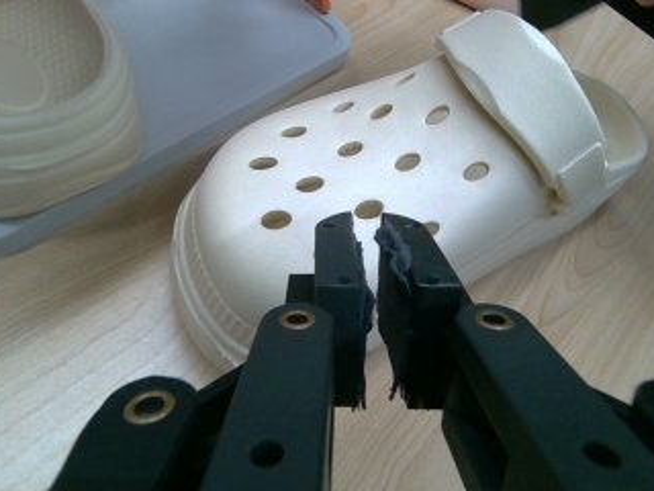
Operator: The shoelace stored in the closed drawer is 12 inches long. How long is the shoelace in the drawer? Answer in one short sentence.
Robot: The shoelace in the drawer is 12 inches long.
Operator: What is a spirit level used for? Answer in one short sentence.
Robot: A spirit level is used to check whether a surface is horizontal or vertical.
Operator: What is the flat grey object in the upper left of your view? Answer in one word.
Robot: Tray
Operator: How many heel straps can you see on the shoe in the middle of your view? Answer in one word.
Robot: One
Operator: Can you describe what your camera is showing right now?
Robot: A pale clog with round holes and a heel strap rests on a light wood-grain surface in front of my dark gripper, with part of another pale shoe on a grey tray at the upper left.
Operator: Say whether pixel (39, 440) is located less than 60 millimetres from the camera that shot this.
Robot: no
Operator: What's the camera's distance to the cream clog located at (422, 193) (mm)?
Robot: 142 millimetres
